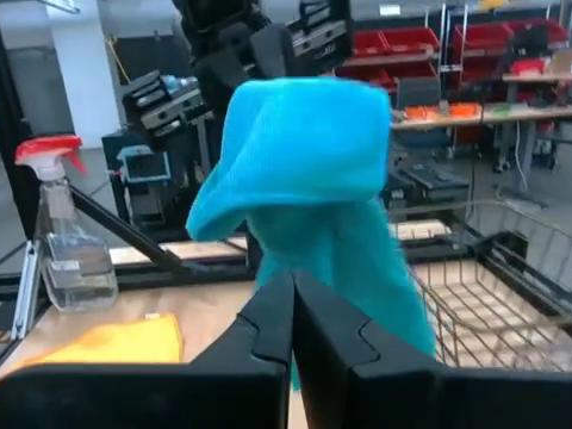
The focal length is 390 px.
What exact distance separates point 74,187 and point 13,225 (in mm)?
3624

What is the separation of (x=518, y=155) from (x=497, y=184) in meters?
0.31

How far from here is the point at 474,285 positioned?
0.61m

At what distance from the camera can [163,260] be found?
62.7 centimetres

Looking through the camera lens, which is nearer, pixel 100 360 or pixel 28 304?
pixel 100 360

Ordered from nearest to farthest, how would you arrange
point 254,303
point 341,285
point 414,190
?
point 254,303
point 341,285
point 414,190

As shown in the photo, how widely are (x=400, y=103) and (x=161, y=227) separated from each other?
2304 mm

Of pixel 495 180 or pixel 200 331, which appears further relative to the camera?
pixel 495 180

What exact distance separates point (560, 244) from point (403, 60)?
226.0 centimetres

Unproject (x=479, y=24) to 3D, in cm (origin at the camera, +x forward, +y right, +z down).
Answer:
(391.3, 188.1, -185.9)

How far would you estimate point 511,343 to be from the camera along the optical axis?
0.48 meters

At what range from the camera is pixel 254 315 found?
0.07 m

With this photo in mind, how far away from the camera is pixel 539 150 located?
156.99 inches

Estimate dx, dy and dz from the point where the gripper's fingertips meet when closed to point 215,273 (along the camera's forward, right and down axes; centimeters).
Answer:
(53.4, -12.3, 8.0)

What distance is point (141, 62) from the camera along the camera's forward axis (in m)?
4.34

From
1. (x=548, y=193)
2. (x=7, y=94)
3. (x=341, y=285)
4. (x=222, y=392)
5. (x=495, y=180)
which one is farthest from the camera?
(x=495, y=180)

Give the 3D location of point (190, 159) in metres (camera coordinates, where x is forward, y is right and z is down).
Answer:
(2.692, -0.682, -0.391)

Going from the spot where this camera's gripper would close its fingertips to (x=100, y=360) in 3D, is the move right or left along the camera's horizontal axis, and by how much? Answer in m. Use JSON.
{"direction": "left", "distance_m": 0.208}

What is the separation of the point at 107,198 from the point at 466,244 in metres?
2.87

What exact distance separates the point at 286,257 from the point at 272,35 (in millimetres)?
183

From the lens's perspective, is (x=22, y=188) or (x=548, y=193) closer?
(x=22, y=188)

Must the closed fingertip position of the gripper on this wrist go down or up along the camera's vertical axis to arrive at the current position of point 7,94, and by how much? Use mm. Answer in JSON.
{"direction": "up", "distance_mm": 190}

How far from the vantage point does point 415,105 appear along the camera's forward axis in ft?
11.18

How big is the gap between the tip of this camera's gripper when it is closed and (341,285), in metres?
0.04

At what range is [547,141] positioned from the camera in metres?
3.66

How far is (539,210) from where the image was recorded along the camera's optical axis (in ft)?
10.13

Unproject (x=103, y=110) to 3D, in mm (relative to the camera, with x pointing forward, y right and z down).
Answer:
(4509, -2215, -1261)
